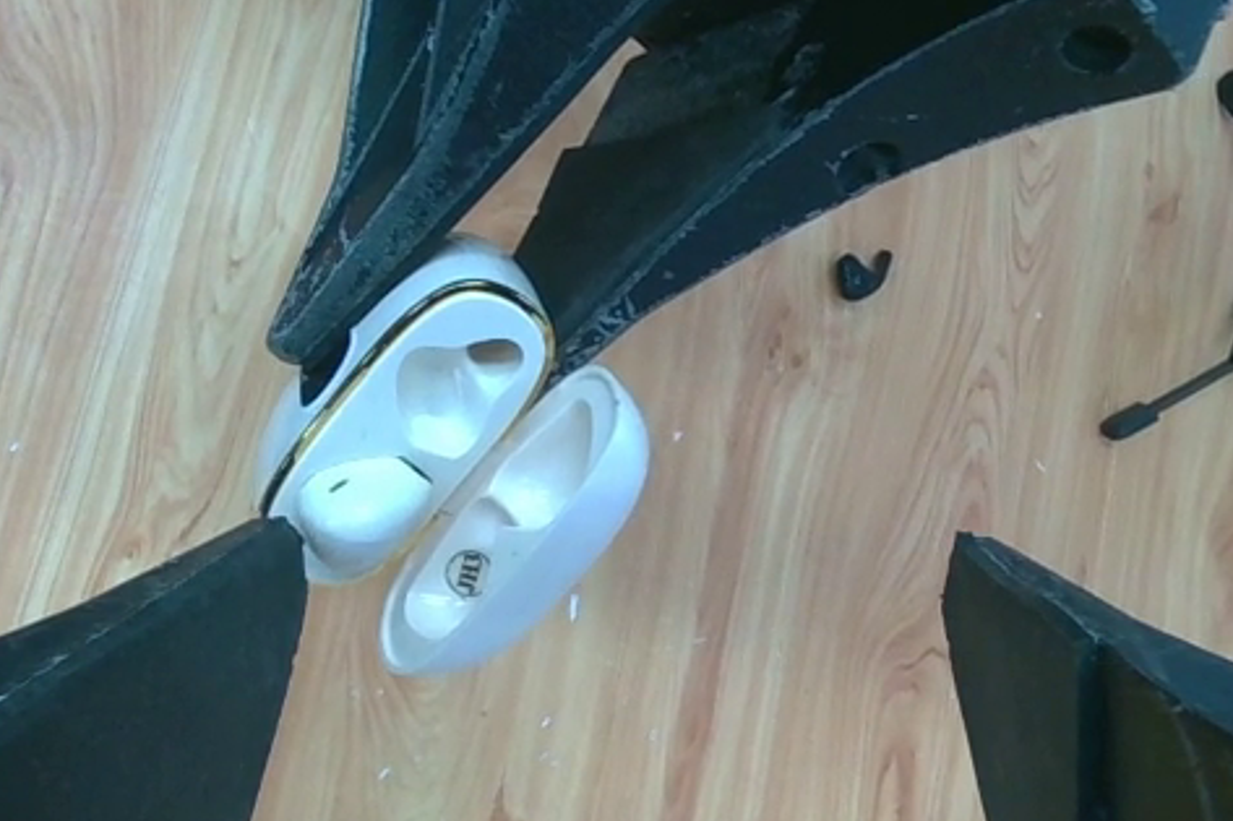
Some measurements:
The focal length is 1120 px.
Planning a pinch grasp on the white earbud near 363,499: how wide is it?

1.7 centimeters

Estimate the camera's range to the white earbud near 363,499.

15.1 centimeters

